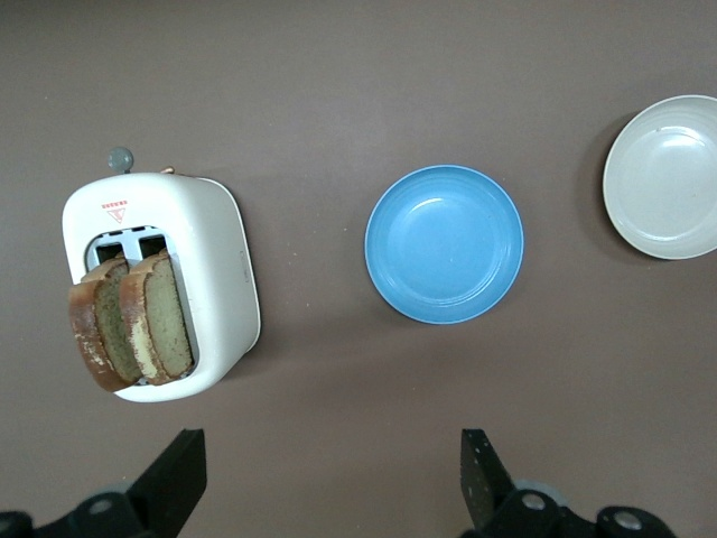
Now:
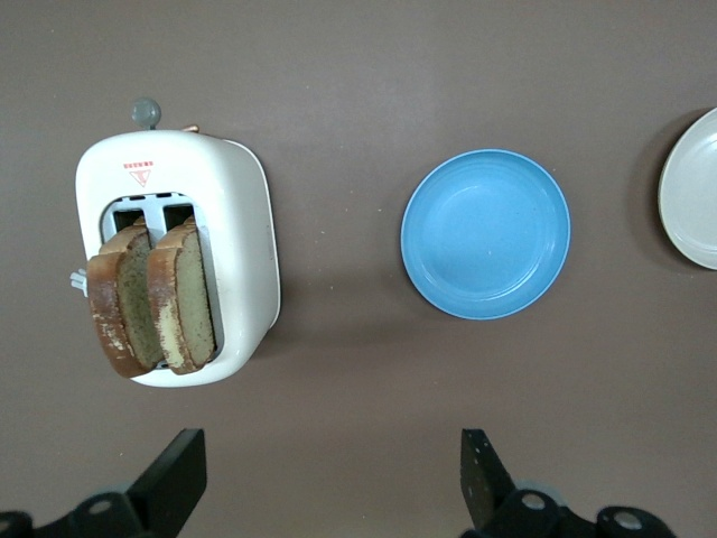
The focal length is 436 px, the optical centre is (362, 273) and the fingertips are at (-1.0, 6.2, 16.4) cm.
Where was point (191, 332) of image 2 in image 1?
[163, 346]
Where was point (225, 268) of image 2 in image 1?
[196, 289]
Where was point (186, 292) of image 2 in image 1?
[157, 310]
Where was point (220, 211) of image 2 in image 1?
[187, 239]
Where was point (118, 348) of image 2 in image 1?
[98, 363]
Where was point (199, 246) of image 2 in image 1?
[172, 271]
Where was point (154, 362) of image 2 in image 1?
[135, 377]
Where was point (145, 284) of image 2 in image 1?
[120, 305]
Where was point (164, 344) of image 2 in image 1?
[137, 357]
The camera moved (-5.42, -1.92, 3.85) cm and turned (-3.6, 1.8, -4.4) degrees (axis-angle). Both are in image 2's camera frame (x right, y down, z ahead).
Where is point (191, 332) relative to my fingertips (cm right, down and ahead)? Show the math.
In image 1: (163, 346)
Lens distortion: small
Without the rotation = (163, 346) rotated by (3.6, -1.8, 4.4) degrees = (144, 303)
Parallax in x = 144 - 191 = -47 px
Pixels from centre = 144 - 362 = -218 px
Depth = (focal length * move right - pixels from centre * move ahead) / parallax = (436 * (-5.42) - (-218) * 3.85) / (-47) = (-2363.12 - (-839.3)) / (-47) = -1523.82 / (-47) = 32.4 cm
Right of the camera = (x - centre x) * depth / focal length = (191 - 362) * 32.4 / 436 = -12.7 cm
Down from the camera = (y - centre y) * depth / focal length = (332 - 273) * 32.4 / 436 = 4.4 cm
From the fingertips = (right, down, depth) - fingertips = (-12.7, 4.4, 32.4) - (-1.0, 6.2, 16.4) = (-11.7, -1.8, 16.0) cm
If I closed now, would that point be between the fingertips? no
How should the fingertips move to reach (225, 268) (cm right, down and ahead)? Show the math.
In image 1: (196, 289)
Lens distortion: small
Without the rotation = (196, 289) rotated by (3.6, -1.8, 4.4) degrees = (180, 248)
Parallax in x = 180 - 225 = -45 px
Pixels from centre = 180 - 362 = -182 px
Depth = (focal length * move right - pixels from centre * move ahead) / parallax = (436 * (-5.42) - (-182) * 3.85) / (-45) = (-2363.12 - (-700.7)) / (-45) = -1662.42 / (-45) = 36.9 cm
Right of the camera = (x - centre x) * depth / focal length = (225 - 362) * 36.9 / 436 = -11.6 cm
Down from the camera = (y - centre y) * depth / focal length = (268 - 273) * 36.9 / 436 = -0.4 cm
From the fingertips = (right, down, depth) - fingertips = (-11.6, -0.4, 36.9) - (-1.0, 6.2, 16.4) = (-10.6, -6.6, 20.5) cm
If I closed now, would that point be between the fingertips? no
